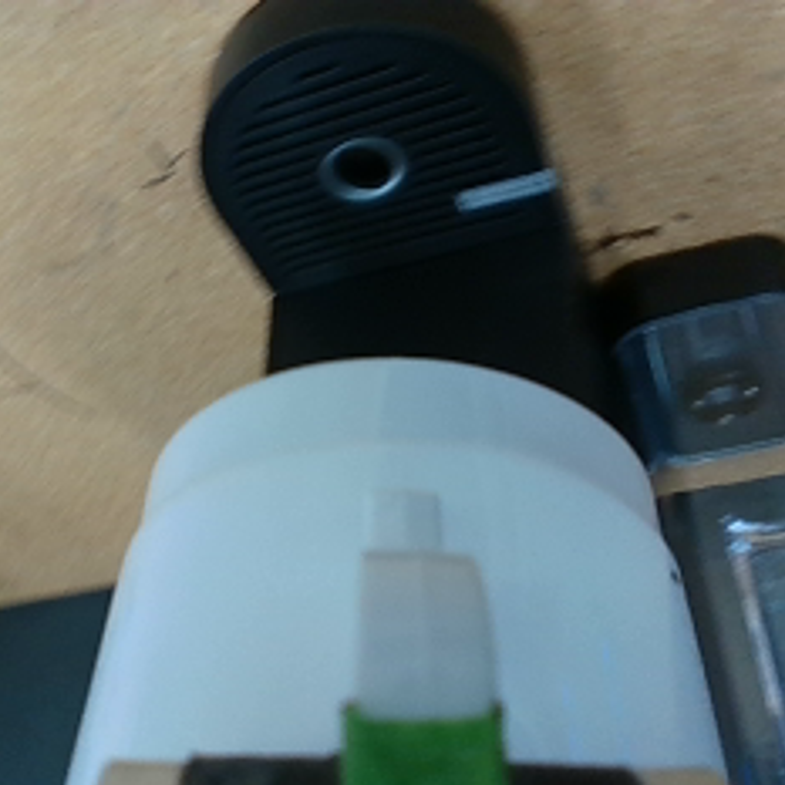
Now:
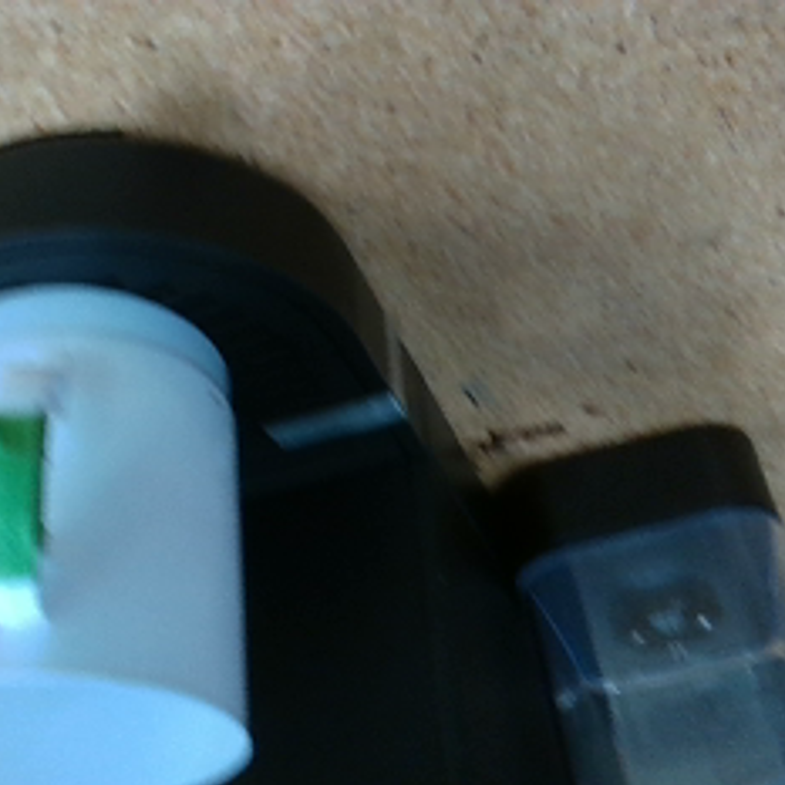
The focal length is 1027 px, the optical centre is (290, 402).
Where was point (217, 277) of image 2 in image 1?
[456, 63]
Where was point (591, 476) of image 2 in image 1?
[677, 269]
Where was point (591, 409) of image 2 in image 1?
[680, 215]
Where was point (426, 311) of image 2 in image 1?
[574, 122]
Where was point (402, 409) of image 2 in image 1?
[555, 180]
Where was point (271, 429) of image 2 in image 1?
[464, 190]
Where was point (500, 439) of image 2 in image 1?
[614, 238]
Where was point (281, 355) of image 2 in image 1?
[483, 128]
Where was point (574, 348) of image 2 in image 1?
[675, 160]
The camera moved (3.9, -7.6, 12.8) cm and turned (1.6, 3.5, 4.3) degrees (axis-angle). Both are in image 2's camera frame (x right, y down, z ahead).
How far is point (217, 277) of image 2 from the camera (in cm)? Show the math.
Same point in image 1: (456, 63)
Lens distortion: small
Without the rotation = (456, 63) rotated by (-1.6, -3.5, -4.3) degrees = (367, 88)
Parallax in y = 88 - 277 = -189 px
Pixels from centre = 88 - 402 = -314 px
Depth = (focal length × move down - pixels from centre × move ahead) / parallax = (1027 × (-7.6) - (-314) × 12.8) / (-189) = (-7805.2 - (-4019.2)) / (-189) = -3786 / (-189) = 20.0 cm
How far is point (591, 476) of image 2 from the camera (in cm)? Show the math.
Same point in image 1: (677, 269)
Lens distortion: small
Without the rotation = (677, 269) rotated by (-1.6, -3.5, -4.3) degrees = (596, 275)
Parallax in y = 275 - 476 = -201 px
Pixels from centre = 275 - 402 = -127 px
Depth = (focal length × move down - pixels from centre × move ahead) / parallax = (1027 × (-7.6) - (-127) × 12.8) / (-201) = (-7805.2 - (-1625.6)) / (-201) = -6179.6 / (-201) = 30.7 cm
